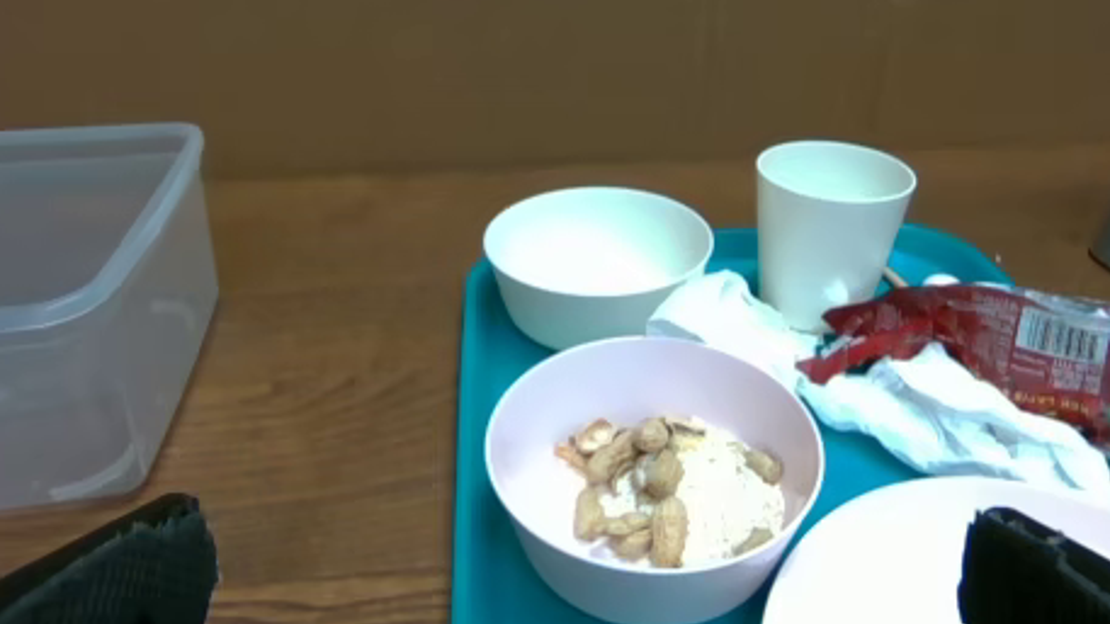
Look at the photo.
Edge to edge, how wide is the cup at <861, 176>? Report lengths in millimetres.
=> about 65 millimetres
